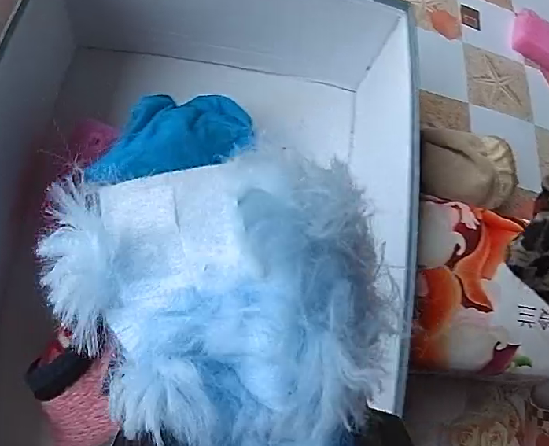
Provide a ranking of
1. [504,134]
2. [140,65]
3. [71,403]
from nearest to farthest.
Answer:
1. [71,403]
2. [140,65]
3. [504,134]

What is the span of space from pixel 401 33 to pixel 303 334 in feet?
0.708

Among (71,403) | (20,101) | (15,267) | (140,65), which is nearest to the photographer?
(71,403)

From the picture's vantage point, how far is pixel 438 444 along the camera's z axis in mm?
268

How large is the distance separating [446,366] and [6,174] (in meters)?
0.249

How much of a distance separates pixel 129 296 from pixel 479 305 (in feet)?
0.650

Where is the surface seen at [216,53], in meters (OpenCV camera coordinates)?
(-0.037, -0.112, 0.302)

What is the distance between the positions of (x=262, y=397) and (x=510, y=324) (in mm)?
196

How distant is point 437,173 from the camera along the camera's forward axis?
0.883 ft

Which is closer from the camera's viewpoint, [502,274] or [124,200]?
[124,200]

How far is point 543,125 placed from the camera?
0.355 meters

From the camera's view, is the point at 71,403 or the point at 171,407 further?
the point at 71,403

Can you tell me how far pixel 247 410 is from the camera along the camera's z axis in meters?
0.083

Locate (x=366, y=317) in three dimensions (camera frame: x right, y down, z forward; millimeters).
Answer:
(18, 18, 90)

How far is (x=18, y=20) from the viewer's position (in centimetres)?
19.9

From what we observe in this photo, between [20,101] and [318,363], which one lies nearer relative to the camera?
[318,363]

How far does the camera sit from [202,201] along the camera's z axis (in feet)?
0.276

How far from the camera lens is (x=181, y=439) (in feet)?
0.264

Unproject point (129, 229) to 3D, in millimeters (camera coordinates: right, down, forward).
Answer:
(-26, 1, 84)

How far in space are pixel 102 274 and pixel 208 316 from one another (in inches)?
0.82

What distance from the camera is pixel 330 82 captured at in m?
0.320

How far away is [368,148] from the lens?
0.921ft

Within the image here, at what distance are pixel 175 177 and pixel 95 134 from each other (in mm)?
199
